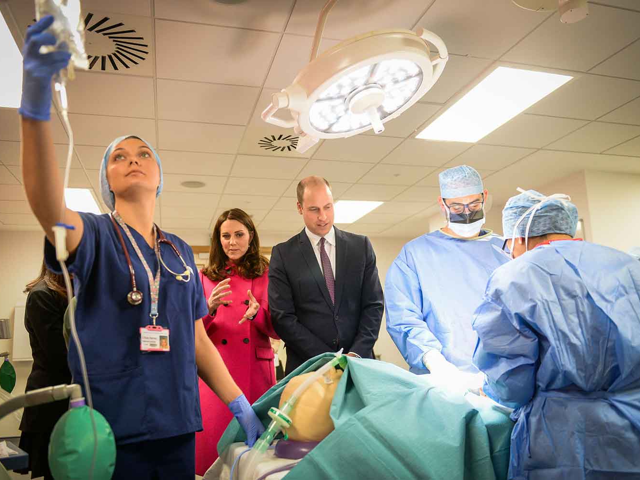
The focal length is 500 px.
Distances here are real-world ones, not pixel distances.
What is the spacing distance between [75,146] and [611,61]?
432 centimetres

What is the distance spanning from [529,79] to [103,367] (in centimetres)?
356

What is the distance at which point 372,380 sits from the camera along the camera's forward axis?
1336 millimetres

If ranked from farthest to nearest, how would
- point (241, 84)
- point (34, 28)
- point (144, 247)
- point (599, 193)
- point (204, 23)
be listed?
point (599, 193)
point (241, 84)
point (204, 23)
point (144, 247)
point (34, 28)

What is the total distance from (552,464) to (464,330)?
77 cm

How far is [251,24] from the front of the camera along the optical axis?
2840 mm

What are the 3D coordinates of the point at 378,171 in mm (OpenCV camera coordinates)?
(648, -755, 5514)

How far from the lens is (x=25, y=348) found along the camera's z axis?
729cm

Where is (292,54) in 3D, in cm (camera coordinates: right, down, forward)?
(-17, -118, 316)

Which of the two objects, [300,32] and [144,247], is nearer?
[144,247]

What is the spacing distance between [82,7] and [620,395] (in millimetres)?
2894

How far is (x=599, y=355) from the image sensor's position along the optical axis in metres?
1.33

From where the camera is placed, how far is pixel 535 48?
3.20m

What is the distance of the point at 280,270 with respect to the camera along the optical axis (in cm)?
225

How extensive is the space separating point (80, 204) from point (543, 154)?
5.46 meters

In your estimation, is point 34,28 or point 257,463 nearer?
point 34,28

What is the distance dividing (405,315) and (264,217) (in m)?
5.57

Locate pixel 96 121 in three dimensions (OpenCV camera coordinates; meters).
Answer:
(-1.76, -0.93, 3.97)

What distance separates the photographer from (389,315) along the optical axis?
2.17m

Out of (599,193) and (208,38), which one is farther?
(599,193)

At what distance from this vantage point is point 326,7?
1.86 meters

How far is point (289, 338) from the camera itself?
6.91ft

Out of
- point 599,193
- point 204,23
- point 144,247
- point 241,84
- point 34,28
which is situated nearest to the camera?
point 34,28
